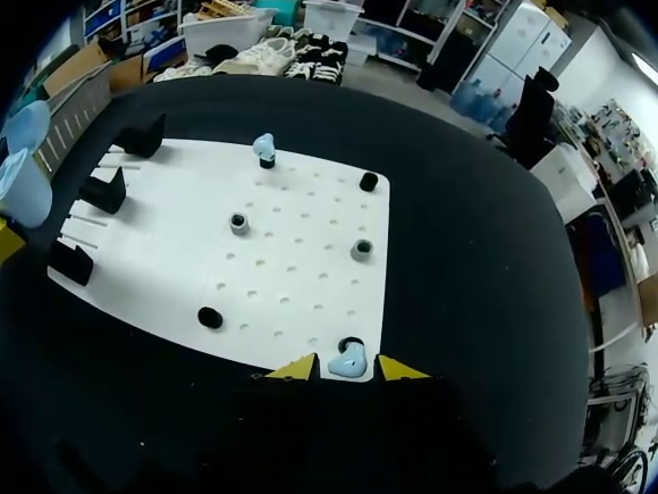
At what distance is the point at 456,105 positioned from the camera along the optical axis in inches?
79.87

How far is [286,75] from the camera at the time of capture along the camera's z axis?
2.064ft

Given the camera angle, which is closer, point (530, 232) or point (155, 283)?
point (155, 283)

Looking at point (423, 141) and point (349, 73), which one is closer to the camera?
point (423, 141)

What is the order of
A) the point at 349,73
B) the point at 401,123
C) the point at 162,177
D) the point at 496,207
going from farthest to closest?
1. the point at 349,73
2. the point at 401,123
3. the point at 496,207
4. the point at 162,177

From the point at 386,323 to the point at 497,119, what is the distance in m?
3.03

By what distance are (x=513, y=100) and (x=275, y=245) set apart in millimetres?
3442

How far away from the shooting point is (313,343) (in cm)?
12.7

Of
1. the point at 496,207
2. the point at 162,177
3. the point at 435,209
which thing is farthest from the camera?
the point at 496,207

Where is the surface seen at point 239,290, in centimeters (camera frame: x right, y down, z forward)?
(-5.3, 2.4, 13.2)

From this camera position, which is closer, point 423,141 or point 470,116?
point 423,141

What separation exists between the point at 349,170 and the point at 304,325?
126 mm

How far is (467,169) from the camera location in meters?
0.25

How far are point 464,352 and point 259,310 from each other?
150mm

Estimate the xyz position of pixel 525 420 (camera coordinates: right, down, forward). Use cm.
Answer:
(18.7, 16.4, 12.3)

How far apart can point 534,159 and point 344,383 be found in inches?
95.10

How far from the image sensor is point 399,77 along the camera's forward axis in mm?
2177

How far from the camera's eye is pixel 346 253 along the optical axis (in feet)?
0.51

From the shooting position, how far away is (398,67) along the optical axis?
2.37 metres

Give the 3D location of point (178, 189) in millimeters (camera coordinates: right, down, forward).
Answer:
(-116, -46, 154)

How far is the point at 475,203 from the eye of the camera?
222mm

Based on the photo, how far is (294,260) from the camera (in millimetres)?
147

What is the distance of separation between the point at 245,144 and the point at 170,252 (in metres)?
0.12
